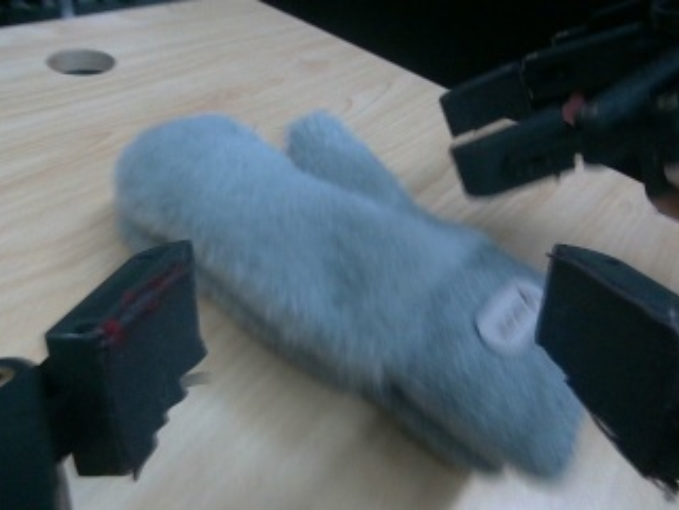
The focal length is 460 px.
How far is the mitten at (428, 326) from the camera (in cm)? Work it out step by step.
Real size: about 20.1 cm
Edge pixels: (157, 126), (575, 435)
Size in pixels = sqrt((575 - 157)^2 + (435 - 126)^2) = 520 px
Distance from the camera = focal length * real size / size in pixels = 460 * 20.1 / 520 = 17.8 cm
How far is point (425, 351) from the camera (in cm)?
15.8
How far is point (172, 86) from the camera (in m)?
0.365
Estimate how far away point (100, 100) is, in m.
0.333
